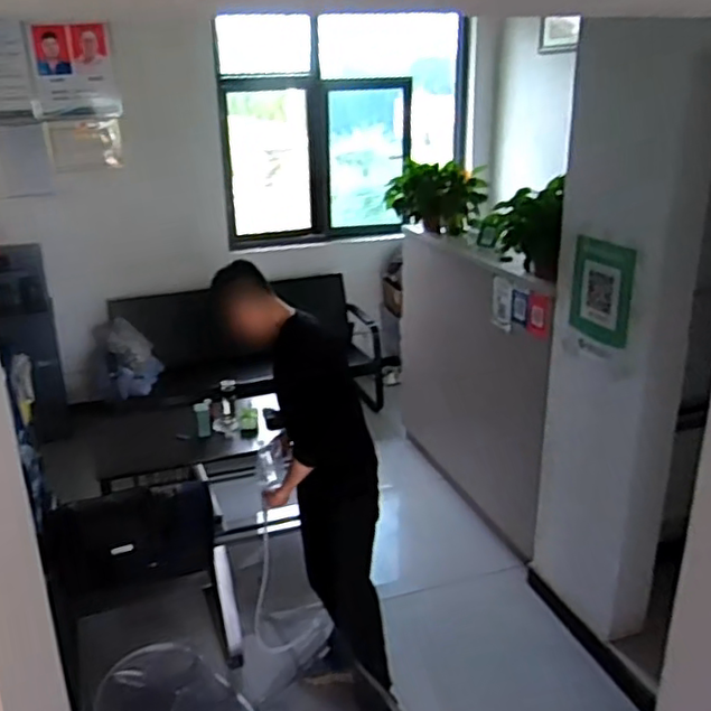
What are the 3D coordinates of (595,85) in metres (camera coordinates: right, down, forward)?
(0.713, -0.814, 2.148)

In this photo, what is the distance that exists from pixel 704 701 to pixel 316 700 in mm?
1523

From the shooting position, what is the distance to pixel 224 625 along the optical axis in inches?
97.95

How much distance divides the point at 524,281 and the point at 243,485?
129.9cm

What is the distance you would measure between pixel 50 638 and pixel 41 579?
0.077 m

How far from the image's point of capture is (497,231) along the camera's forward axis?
2805 mm

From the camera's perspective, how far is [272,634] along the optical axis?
2.533 metres

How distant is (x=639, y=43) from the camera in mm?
1962

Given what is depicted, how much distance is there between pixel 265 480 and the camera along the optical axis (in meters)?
2.223

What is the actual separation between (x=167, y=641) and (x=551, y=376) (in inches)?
67.93

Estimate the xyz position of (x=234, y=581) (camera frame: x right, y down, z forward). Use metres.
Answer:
(-0.446, 0.816, 2.509)

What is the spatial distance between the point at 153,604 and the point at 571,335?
1.809 m

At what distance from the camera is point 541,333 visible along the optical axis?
2677mm

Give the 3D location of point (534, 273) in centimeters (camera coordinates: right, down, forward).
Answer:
(65.7, -30.6, 265.4)

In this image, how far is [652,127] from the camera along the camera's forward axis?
203.0 cm

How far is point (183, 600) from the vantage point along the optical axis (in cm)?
261.2

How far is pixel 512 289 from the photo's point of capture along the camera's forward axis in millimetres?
2780
